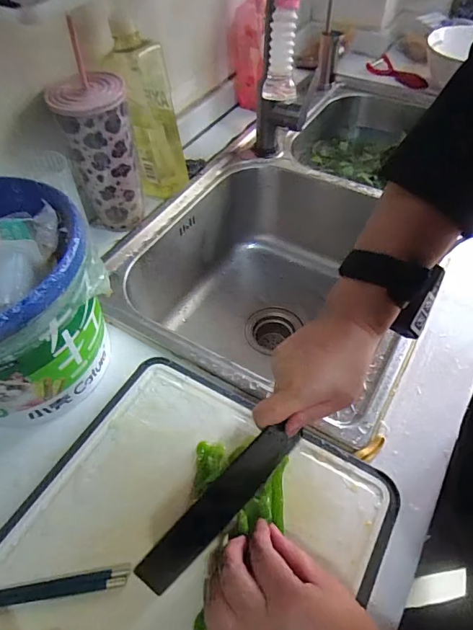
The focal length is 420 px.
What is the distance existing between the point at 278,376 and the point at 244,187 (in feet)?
1.718

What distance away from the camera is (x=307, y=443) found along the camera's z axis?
0.415 meters

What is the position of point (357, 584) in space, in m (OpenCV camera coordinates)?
(0.099, 0.221, 0.345)

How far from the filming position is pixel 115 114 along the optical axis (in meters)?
0.520

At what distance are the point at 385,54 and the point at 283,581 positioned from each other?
1132mm

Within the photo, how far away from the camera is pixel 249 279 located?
85.4cm

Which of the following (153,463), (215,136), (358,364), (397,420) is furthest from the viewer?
(215,136)

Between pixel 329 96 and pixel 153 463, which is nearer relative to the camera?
pixel 153 463

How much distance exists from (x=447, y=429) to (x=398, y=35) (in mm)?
998

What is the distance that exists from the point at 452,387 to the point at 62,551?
1.415 ft

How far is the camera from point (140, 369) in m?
0.477

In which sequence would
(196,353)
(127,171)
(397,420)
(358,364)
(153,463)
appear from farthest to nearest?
(127,171) > (196,353) > (397,420) > (153,463) > (358,364)

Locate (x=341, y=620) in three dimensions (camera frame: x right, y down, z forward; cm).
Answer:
(7.0, 20.3, 28.0)

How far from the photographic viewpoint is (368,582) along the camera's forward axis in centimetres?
34.9

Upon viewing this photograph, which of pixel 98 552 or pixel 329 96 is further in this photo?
pixel 329 96

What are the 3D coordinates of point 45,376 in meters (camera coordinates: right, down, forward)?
(-0.184, 0.059, 0.405)

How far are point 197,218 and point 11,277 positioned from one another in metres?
0.455

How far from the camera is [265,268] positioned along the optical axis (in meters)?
0.866

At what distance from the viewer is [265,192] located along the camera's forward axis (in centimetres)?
80.9

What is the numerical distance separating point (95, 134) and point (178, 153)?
20.3 centimetres

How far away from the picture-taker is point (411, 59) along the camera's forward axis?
100.3cm

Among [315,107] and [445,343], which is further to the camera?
[315,107]

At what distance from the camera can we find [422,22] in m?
1.010
